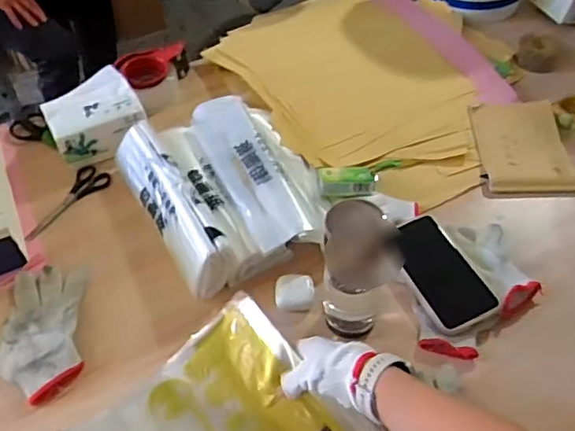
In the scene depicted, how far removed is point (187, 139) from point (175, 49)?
0.228m

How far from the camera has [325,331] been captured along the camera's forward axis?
69.8cm

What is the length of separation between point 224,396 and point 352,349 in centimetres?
16.7

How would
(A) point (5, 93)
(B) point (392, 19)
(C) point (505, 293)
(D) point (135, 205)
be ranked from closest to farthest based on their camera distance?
1. (C) point (505, 293)
2. (D) point (135, 205)
3. (B) point (392, 19)
4. (A) point (5, 93)

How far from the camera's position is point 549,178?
2.740ft

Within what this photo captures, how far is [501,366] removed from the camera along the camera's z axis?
78.3 cm

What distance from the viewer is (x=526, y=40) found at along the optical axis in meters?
1.008

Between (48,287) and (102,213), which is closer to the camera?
(48,287)

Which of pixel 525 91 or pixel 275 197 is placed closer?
pixel 275 197

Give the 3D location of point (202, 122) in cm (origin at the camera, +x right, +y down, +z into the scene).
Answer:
(-13.3, -14.6, 88.7)

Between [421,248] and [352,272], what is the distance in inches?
12.61

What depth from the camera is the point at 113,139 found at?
882 millimetres

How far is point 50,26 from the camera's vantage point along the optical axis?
163.4 centimetres

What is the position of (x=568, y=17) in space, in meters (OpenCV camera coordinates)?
(0.536, -0.378, 1.082)

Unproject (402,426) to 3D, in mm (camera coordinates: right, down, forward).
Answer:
(100, 182, 489)

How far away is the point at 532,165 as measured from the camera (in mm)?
857

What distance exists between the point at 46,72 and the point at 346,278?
1.333 m

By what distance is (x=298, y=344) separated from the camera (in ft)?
2.026

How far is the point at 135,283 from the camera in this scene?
758 mm

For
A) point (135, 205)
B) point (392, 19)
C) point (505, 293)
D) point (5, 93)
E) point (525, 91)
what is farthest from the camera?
point (5, 93)

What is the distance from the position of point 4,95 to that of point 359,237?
176.1 cm

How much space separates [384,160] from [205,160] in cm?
27.4
